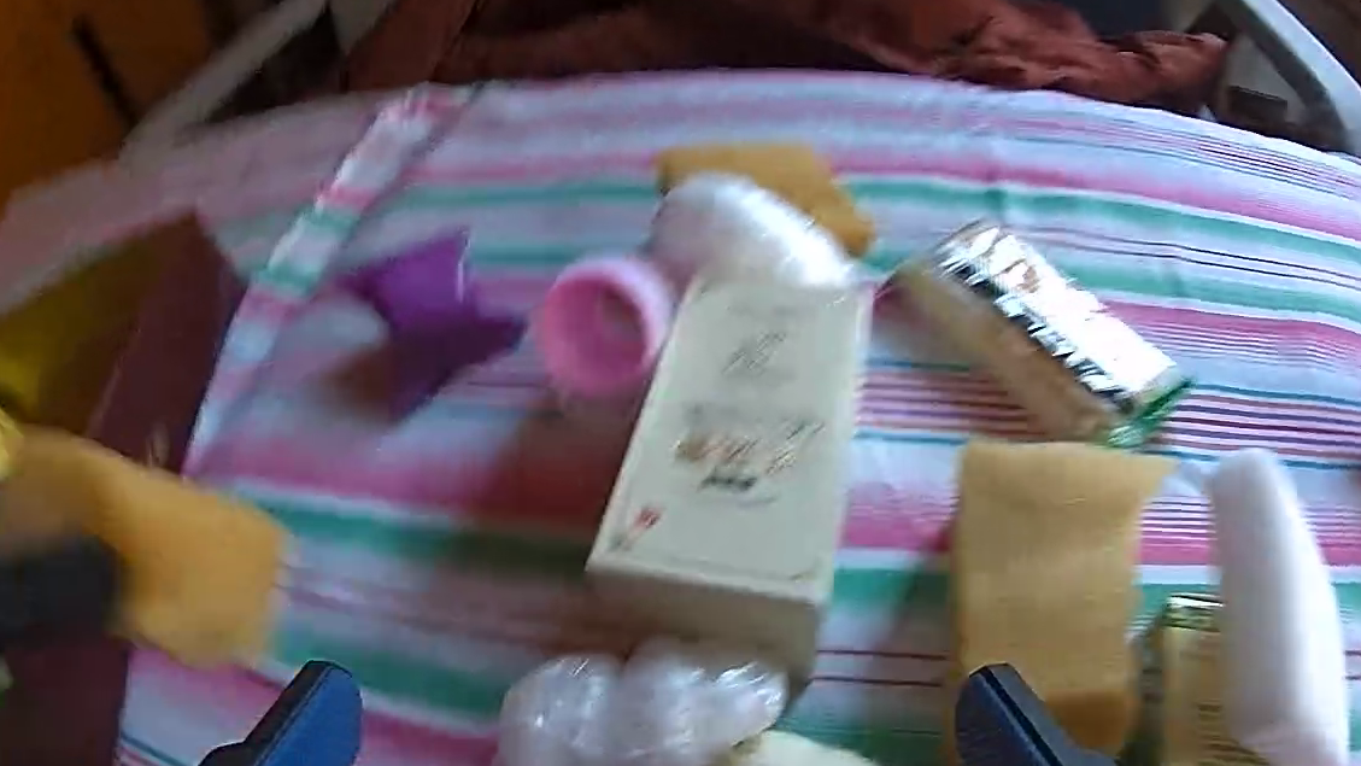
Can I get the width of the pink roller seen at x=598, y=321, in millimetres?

It's about 37mm across.

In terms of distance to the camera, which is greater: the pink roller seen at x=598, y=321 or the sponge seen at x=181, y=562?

The pink roller.

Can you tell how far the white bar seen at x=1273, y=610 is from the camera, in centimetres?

It's roughly 9.9cm from the lens.

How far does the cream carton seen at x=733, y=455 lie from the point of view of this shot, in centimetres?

About 17.1cm.

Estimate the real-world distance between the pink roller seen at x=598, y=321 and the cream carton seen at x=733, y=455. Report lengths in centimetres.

About 5.3cm apart.

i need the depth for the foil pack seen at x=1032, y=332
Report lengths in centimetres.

Roughly 21.8cm from the viewpoint.

